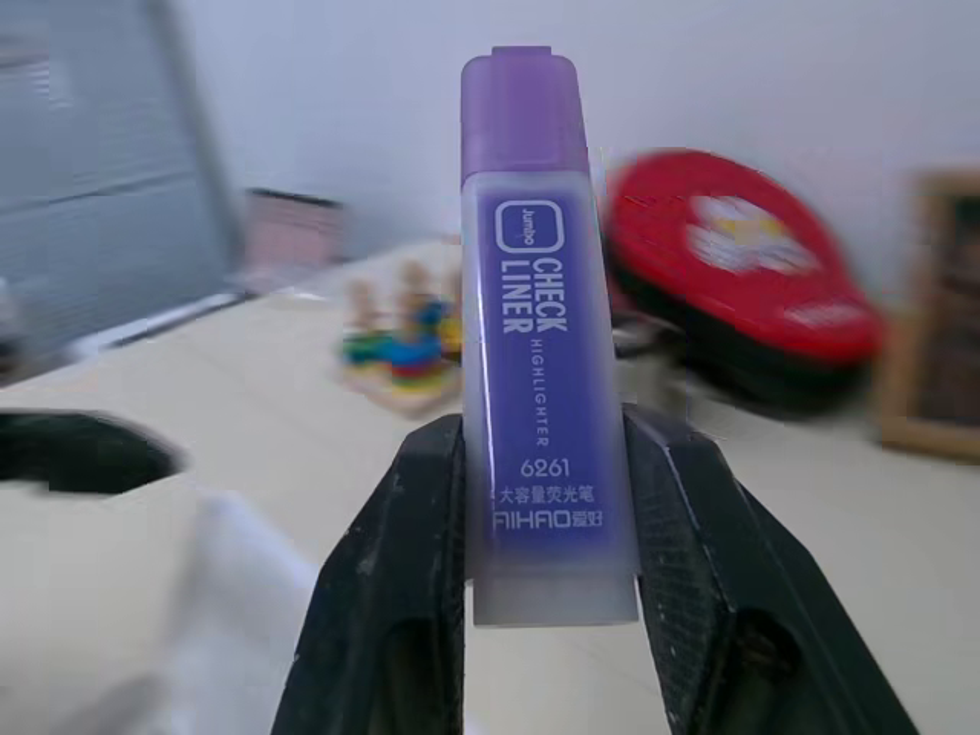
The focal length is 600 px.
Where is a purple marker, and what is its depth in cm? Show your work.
Location: (539, 368)
Endpoints: (464, 338), (611, 334)
Apparent size = √((611 − 464)² + (338 − 334)²) = 147 px
True size ≈ 2.4 cm
Distance from the camera = focal length × true size / apparent size = 600 × 2.4 / 147 = 9.8 cm
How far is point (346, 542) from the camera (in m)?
0.068
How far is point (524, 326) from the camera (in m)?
0.096
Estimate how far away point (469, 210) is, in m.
0.107
